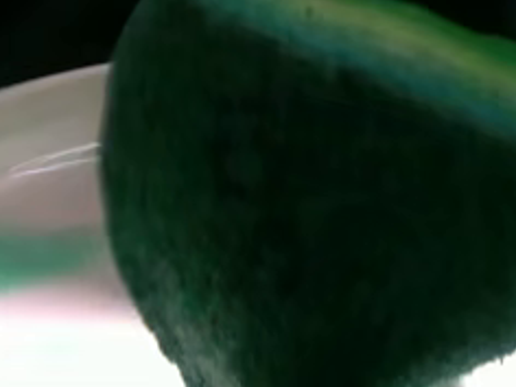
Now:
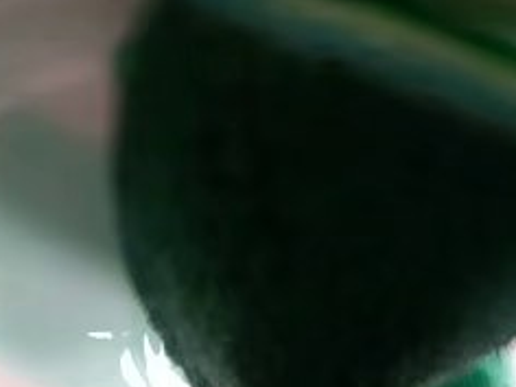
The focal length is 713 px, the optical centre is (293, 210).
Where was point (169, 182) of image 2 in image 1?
moved
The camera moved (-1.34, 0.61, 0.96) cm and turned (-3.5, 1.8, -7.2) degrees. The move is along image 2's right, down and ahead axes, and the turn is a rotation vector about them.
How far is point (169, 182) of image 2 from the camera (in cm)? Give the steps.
Match in image 1: it moved, so can't triangulate
Depth ≈ 9.9 cm
